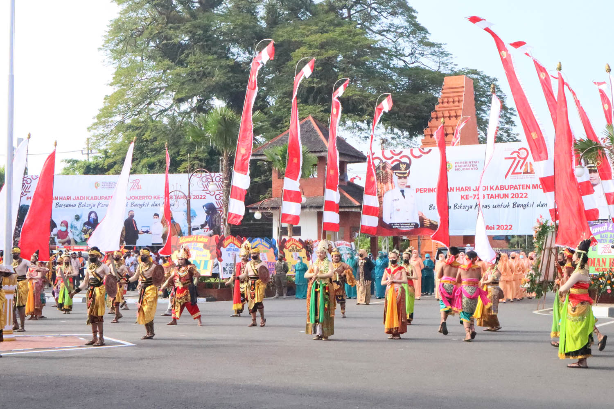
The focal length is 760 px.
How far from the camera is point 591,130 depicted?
68.1ft

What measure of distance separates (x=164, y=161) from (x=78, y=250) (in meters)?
10.6

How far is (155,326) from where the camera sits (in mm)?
16969

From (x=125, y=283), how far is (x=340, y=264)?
18.4 feet

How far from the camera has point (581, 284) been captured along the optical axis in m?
10.2

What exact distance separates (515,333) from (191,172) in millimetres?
33923

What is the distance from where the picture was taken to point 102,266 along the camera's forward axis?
1324 cm

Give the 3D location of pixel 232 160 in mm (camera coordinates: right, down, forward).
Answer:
(-4506, -2694, 46094)

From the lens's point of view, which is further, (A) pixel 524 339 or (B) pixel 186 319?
(B) pixel 186 319

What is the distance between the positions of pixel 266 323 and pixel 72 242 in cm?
2820

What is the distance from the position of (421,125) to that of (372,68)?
469 centimetres

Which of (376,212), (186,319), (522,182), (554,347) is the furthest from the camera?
(522,182)

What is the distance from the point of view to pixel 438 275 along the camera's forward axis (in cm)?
1416

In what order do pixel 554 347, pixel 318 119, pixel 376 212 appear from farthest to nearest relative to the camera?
1. pixel 318 119
2. pixel 376 212
3. pixel 554 347

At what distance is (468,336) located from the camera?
1366 centimetres

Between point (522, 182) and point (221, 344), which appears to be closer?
point (221, 344)

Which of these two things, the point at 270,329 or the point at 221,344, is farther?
the point at 270,329

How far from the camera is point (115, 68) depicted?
1982 inches

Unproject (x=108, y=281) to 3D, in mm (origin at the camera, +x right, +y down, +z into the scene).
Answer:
(-3496, 1353, 13398)

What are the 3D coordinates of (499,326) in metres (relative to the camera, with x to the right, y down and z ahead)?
(3.95, 2.51, 15.63)

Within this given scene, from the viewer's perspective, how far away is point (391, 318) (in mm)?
13922

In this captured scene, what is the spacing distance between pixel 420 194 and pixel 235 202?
16980mm

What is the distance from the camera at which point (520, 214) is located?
109ft
